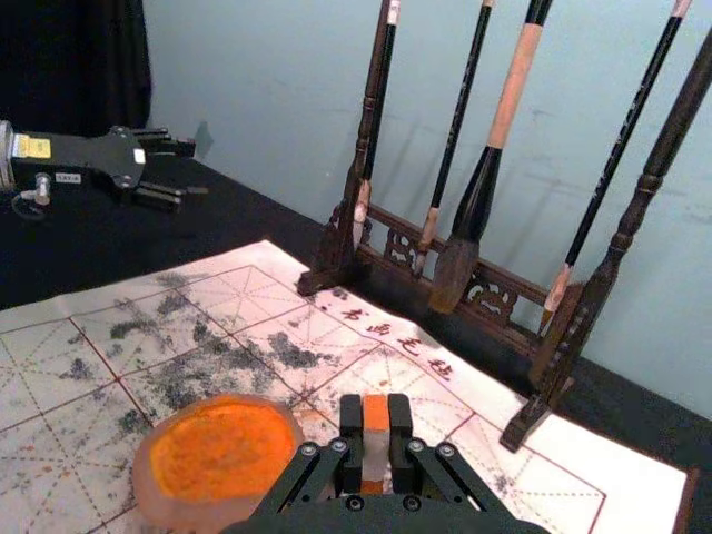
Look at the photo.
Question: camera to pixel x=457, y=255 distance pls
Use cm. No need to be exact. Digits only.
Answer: 35

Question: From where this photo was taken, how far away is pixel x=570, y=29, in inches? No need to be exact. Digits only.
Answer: 16

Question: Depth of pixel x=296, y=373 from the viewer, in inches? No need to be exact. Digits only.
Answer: 14

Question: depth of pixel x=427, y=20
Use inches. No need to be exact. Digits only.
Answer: 19

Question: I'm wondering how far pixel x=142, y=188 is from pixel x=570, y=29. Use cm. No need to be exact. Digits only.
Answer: 41

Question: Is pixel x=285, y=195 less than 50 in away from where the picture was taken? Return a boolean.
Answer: true

